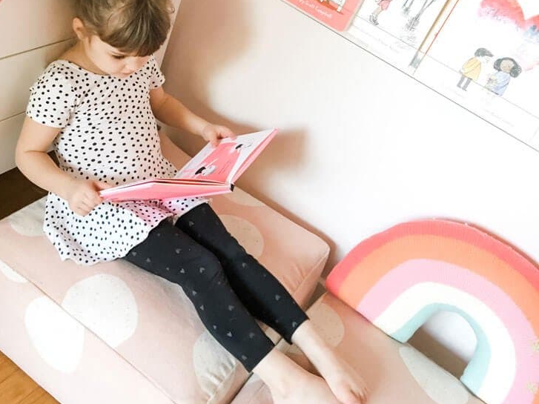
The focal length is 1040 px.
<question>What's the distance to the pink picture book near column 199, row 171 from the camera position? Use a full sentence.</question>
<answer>The estimated depth of the pink picture book near column 199, row 171 from the camera is 1.89 m.</answer>
